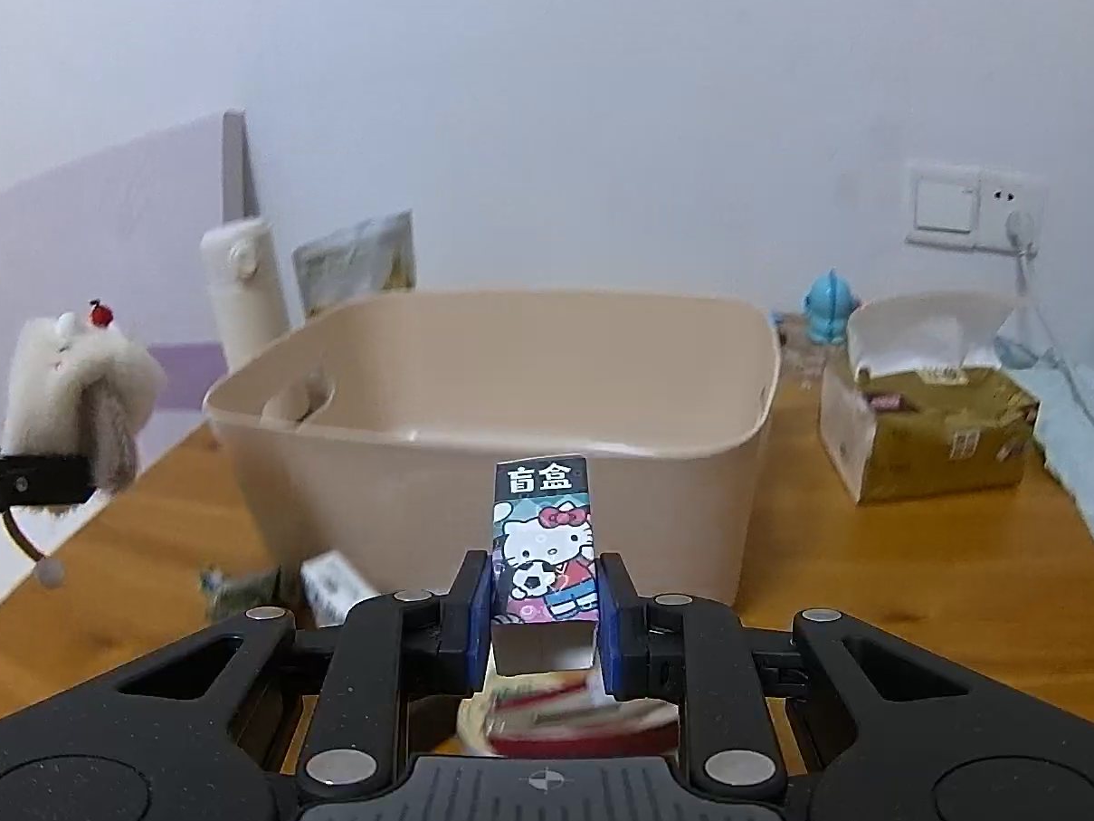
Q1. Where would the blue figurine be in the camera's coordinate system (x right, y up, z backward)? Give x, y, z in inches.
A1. (11.2, 4.3, -24.3)

